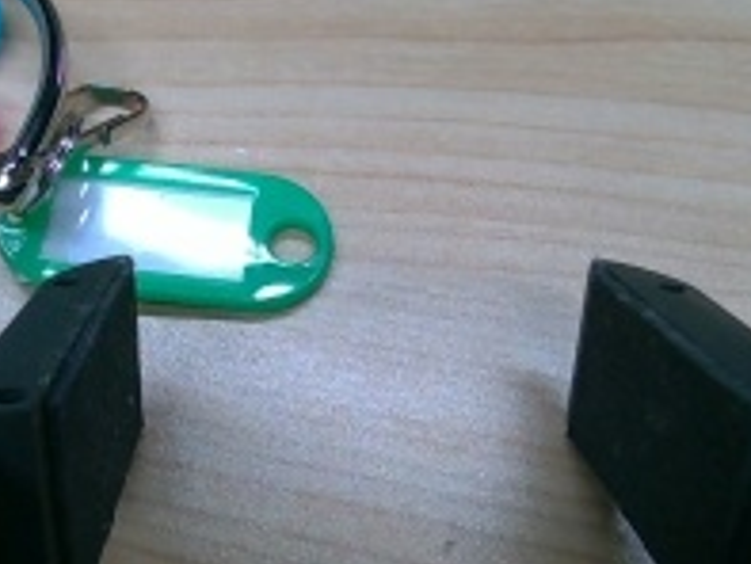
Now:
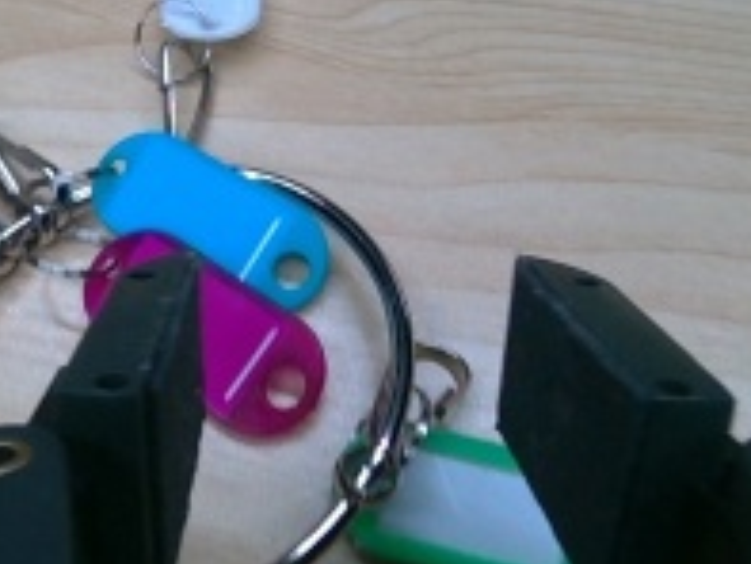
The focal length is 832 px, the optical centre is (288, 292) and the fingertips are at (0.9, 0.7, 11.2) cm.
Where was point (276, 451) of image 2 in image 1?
out of view
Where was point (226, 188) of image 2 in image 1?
out of view
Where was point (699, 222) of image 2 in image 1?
out of view
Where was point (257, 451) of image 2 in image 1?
out of view
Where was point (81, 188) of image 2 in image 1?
out of view
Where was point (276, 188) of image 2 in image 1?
out of view
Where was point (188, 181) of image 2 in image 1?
out of view
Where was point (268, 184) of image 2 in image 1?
out of view
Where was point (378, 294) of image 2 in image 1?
[45, 37]
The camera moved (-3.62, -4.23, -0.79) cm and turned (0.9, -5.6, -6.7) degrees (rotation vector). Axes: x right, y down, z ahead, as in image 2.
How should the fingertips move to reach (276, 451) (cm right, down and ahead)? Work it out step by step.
In image 1: out of view, so can't triangulate
Depth ~ 13.8 cm
Right of the camera = (x - centre x) * depth / focal length = (276 - 288) * 13.8 / 832 = -0.2 cm
Down from the camera = (y - centre y) * depth / focal length = (451 - 292) * 13.8 / 832 = 2.6 cm
Offset = (right, down, depth) - fingertips = (-0.2, 2.6, 13.8) - (0.9, 0.7, 11.2) = (-1.1, 1.9, 2.6) cm
Between the fingers? no
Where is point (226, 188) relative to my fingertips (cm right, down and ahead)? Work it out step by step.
In image 1: out of view, so can't triangulate
Depth ~ 15.2 cm
Right of the camera = (x - centre x) * depth / focal length = (226 - 288) * 15.2 / 832 = -1.1 cm
Down from the camera = (y - centre y) * depth / focal length = (188 - 292) * 15.2 / 832 = -1.9 cm
Offset = (right, down, depth) - fingertips = (-1.1, -1.9, 15.2) - (0.9, 0.7, 11.2) = (-2.0, -2.6, 4.0) cm
Between the fingers? no
